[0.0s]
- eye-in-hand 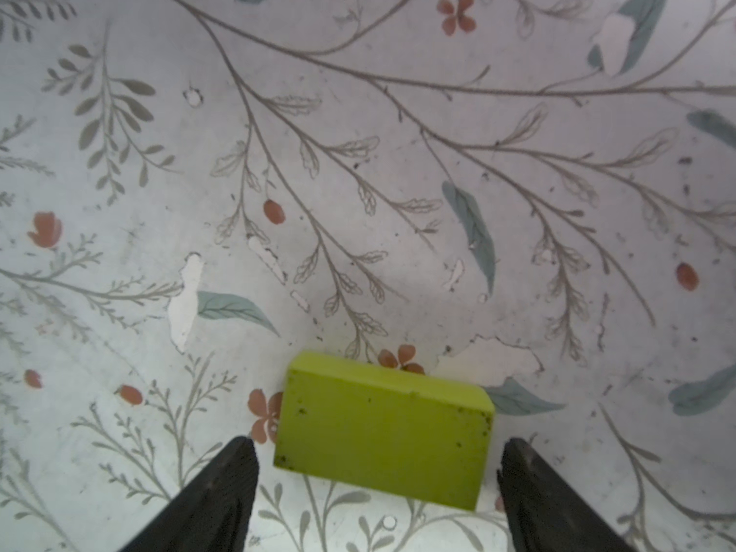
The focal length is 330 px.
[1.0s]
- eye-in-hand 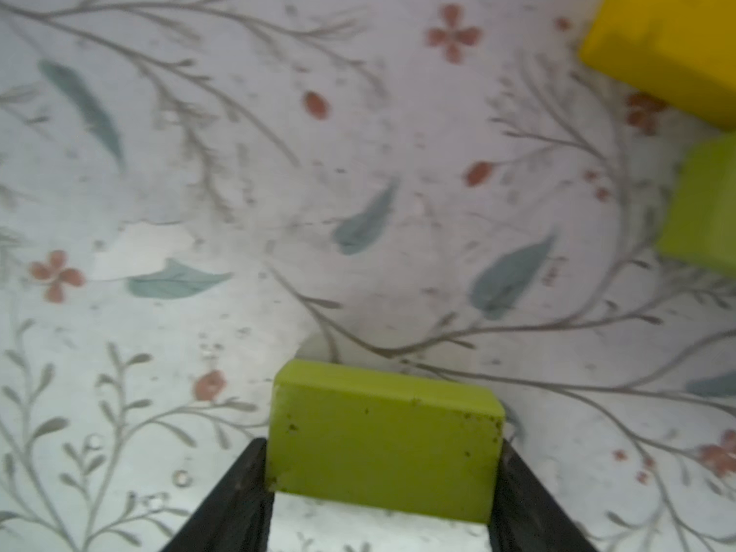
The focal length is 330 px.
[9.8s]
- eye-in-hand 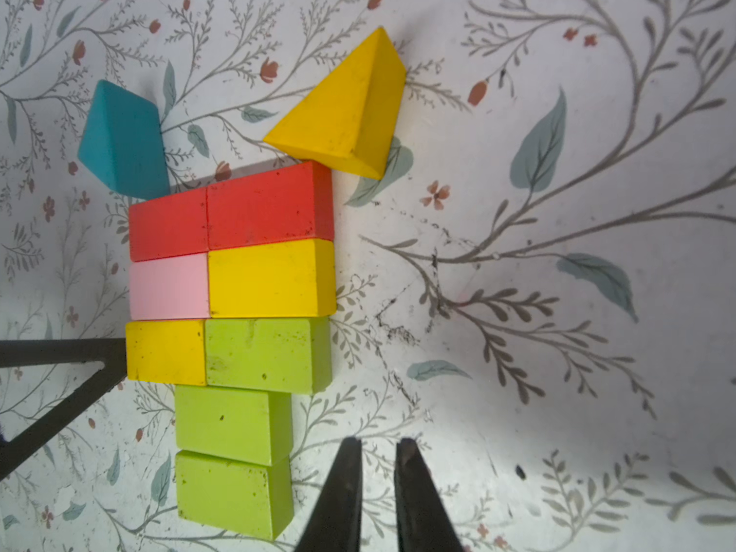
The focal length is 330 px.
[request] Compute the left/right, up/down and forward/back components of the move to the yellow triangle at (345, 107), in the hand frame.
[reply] Left 1 centimetre, up 9 centimetres, forward 6 centimetres
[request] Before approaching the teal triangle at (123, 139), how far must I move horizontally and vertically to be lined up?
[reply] Left 13 centimetres, up 7 centimetres
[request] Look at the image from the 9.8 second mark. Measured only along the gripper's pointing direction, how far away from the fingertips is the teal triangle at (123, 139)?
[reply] Around 12 centimetres
